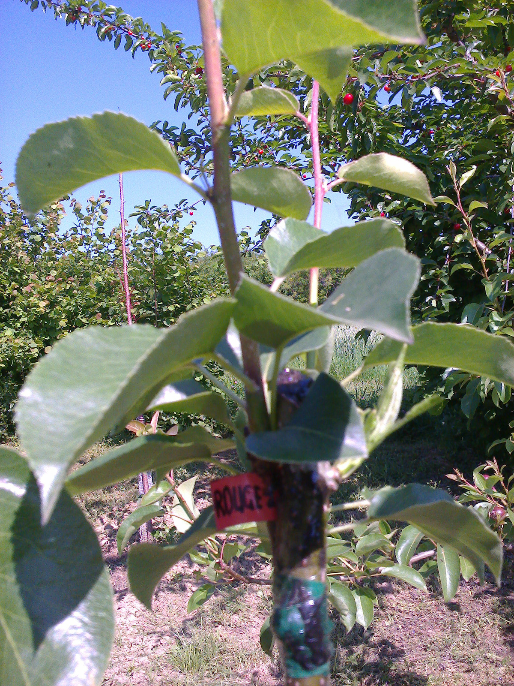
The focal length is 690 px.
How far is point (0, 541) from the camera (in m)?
0.295
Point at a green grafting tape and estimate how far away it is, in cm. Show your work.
Position in the image: (303, 627)
Opposite edges: (297, 578), (310, 675)
Size in the image = sqrt((310 - 297)^2 + (675 - 578)^2) = 98 px
Real size: about 4.3 cm
Distance = focal length * real size / size in the image = 690 * 4.3 / 98 = 30.3 cm
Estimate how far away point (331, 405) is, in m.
0.289
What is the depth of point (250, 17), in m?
0.291
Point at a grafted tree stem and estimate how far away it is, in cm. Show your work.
Position in the image: (288, 480)
Opposite edges: (207, 0), (317, 682)
Size in the image = sqrt((317 - 207)^2 + (682 - 0)^2) = 691 px
Real size: about 30.8 cm
Distance = focal length * real size / size in the image = 690 * 30.8 / 691 = 30.8 cm
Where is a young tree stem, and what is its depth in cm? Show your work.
Position in the image: (317, 200)
Opposite edges: (313, 366), (315, 80)
Size in the image = sqrt((315 - 313)^2 + (366 - 80)^2) = 286 px
Real size: about 17.9 cm
Distance = focal length * real size / size in the image = 690 * 17.9 / 286 = 43.2 cm
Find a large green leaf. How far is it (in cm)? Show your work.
Position in the image: (104, 386)
Opposite edges: (24, 447), (228, 299)
Size in the image = sqrt((228 - 24)^2 + (447 - 299)^2) = 252 px
Real size: about 9.2 cm
Distance = focal length * real size / size in the image = 690 * 9.2 / 252 = 25.2 cm
